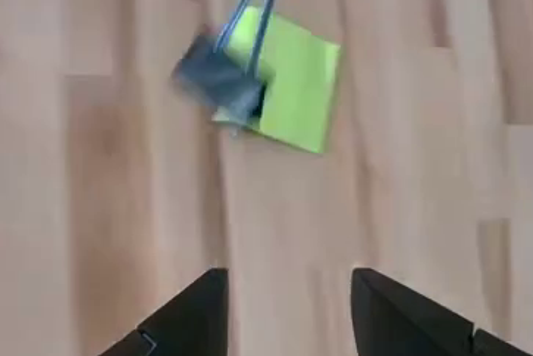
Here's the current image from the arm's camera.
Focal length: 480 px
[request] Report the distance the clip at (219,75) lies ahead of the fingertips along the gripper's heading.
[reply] 7.9in
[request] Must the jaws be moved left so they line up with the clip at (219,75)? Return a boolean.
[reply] True
